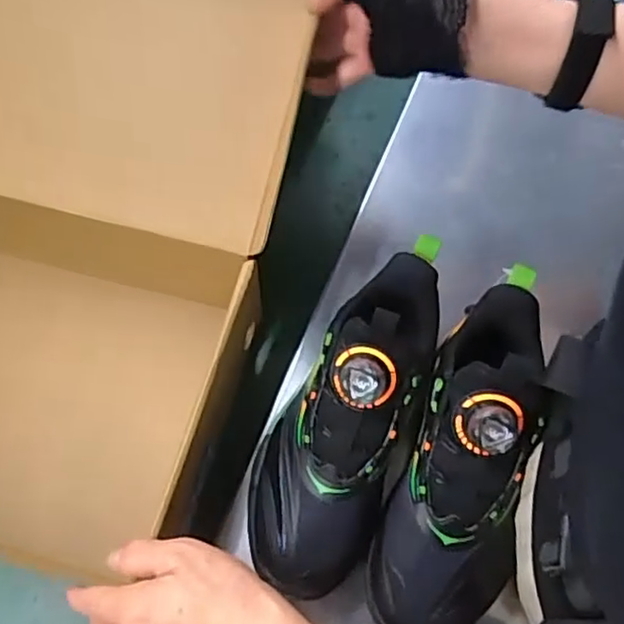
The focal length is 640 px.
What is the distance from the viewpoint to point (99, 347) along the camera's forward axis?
54.4 centimetres

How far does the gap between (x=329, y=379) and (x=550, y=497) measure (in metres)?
0.15

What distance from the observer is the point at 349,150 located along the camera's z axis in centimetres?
64.9

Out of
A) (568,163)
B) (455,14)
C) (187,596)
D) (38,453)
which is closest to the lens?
(187,596)

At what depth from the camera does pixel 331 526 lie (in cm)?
41.8

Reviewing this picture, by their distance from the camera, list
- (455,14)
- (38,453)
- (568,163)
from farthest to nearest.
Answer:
1. (568,163)
2. (38,453)
3. (455,14)

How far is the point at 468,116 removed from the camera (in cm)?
59.9

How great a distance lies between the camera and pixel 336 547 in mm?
420

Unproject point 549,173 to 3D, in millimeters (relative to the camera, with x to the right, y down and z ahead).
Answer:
(227, -133, 611)

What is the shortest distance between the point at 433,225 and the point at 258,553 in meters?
0.35

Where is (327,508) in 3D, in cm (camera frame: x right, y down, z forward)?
(1.0, 12.6, 41.8)

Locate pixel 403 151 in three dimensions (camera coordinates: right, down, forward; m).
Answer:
(0.087, -0.152, 0.608)

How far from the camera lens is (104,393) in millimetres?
537

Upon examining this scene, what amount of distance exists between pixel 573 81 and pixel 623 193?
9.08 inches

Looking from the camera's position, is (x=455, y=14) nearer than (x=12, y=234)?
Yes

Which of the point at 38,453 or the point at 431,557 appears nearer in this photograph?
the point at 431,557

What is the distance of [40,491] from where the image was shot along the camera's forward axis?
1.674 ft

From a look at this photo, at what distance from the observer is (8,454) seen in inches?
20.14

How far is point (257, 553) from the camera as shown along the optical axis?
17.10 inches

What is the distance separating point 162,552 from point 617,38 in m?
0.40

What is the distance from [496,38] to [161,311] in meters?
0.35

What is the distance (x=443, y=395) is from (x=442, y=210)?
0.27 meters

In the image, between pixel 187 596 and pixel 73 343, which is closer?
pixel 187 596
